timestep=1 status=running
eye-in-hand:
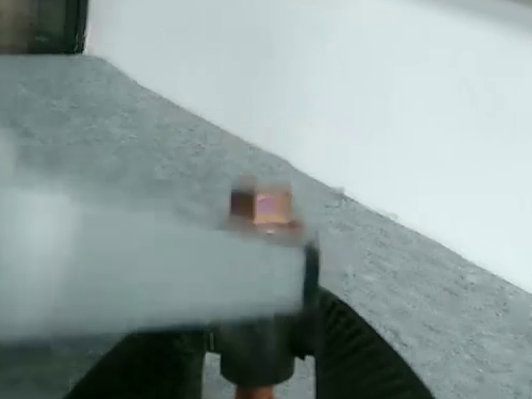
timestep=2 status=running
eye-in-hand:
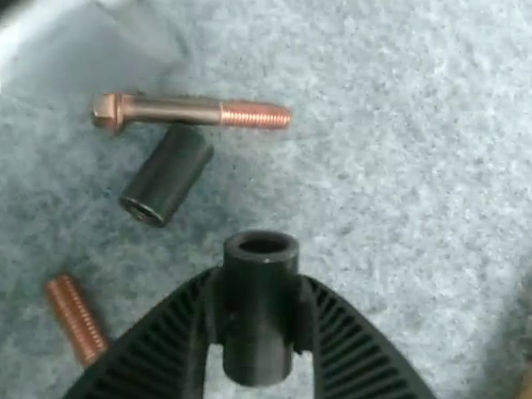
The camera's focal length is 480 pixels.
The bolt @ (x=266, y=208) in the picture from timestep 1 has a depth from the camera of 4.7 inches.
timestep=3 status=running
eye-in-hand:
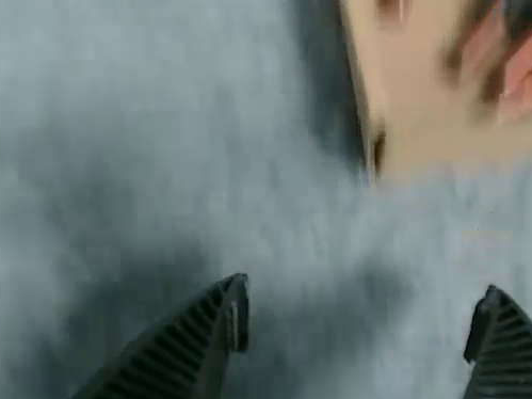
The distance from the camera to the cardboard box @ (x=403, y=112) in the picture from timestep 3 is 6.8 inches.
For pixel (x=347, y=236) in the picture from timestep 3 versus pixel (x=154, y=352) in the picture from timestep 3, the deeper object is pixel (x=347, y=236) in the picture from timestep 3.
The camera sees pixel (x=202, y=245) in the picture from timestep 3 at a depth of 6.5 inches.
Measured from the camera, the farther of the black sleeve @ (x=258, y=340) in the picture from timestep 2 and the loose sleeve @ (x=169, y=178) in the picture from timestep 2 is the loose sleeve.
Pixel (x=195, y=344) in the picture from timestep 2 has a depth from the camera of 4.0 inches.
